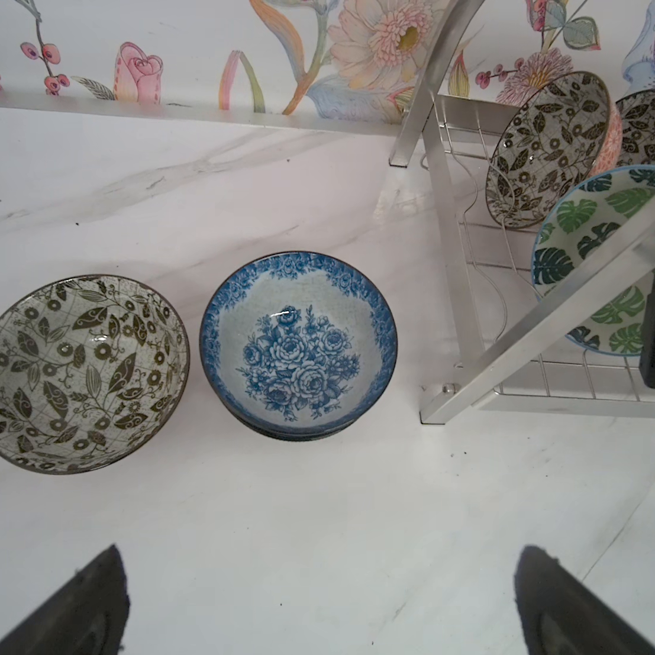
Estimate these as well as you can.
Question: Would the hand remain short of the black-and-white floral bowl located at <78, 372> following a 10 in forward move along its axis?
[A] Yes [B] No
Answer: [B]

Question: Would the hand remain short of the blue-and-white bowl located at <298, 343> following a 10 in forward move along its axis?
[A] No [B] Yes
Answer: [A]

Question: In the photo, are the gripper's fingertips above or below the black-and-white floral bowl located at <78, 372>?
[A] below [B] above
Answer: [A]

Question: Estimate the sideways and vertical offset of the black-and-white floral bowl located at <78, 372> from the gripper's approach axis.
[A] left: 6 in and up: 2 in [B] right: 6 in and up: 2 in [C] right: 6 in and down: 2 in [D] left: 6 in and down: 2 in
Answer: [D]

